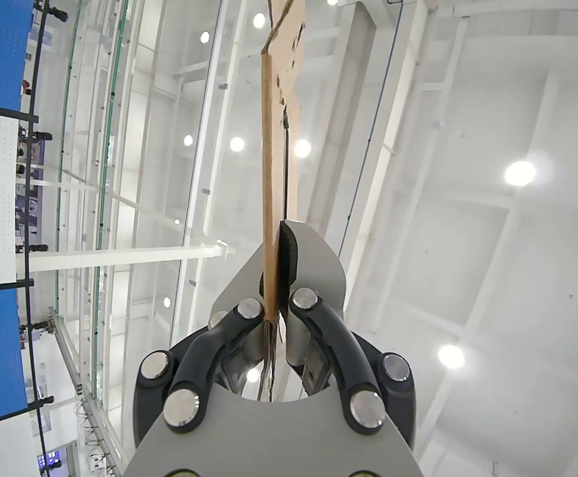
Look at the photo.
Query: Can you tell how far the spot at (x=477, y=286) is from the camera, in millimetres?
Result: Approximately 3233 millimetres.
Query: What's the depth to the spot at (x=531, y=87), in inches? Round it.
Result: Approximately 103 inches.
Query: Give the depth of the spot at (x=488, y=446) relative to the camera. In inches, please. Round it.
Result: Approximately 132 inches.
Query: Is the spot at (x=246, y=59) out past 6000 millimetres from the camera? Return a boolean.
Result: False
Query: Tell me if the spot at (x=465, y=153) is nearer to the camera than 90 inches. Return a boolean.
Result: False
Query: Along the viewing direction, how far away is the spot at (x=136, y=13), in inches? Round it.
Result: Approximately 159 inches.
